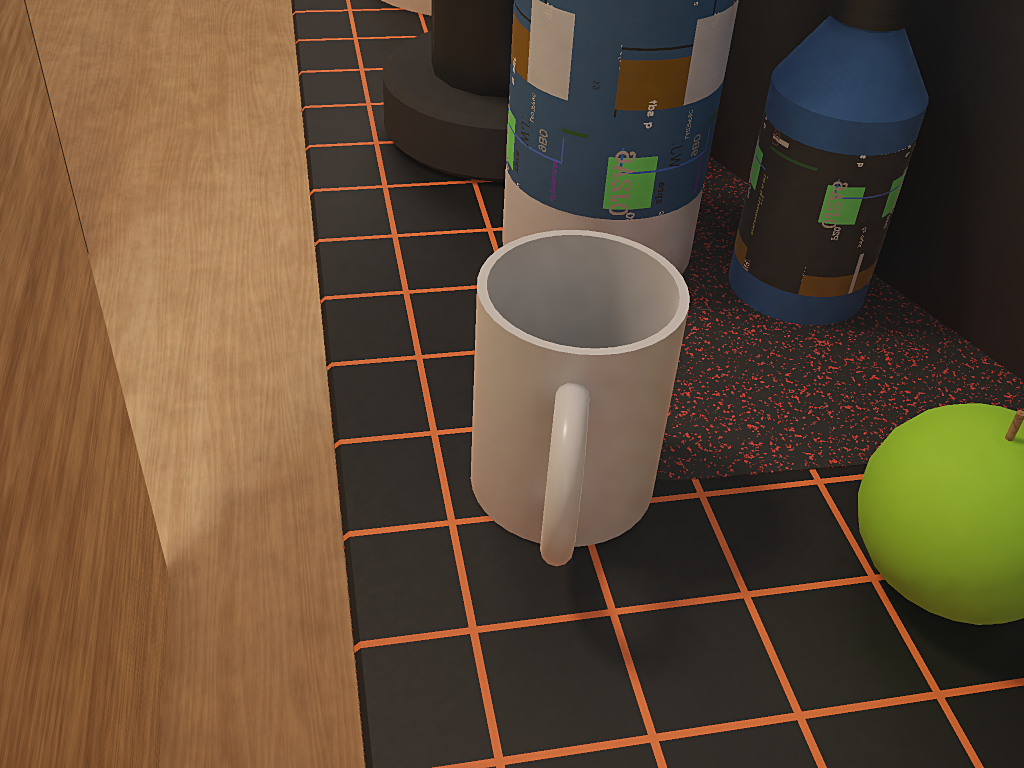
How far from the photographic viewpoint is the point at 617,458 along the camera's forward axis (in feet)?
1.097

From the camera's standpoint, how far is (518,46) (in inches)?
16.63

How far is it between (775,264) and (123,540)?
0.884 metres

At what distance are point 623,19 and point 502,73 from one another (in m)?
0.146

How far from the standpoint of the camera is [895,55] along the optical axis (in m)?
0.395

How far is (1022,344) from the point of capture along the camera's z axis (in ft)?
1.416

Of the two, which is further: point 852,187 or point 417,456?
point 852,187

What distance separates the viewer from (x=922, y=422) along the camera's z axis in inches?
13.00

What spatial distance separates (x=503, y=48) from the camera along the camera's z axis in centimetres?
51.5

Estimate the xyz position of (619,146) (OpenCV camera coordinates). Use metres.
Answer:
(0.042, -0.093, 0.418)

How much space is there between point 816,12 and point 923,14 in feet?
0.193

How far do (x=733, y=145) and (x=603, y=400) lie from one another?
280 mm

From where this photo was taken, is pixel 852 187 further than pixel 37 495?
No

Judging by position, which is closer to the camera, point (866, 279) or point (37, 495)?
point (866, 279)

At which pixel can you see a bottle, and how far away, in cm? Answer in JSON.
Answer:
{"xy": [829, 165], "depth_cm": 41.0}

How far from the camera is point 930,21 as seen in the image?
1.390ft

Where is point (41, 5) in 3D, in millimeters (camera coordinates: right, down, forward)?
(-1241, -998, 2816)

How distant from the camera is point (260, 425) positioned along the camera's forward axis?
1.647m
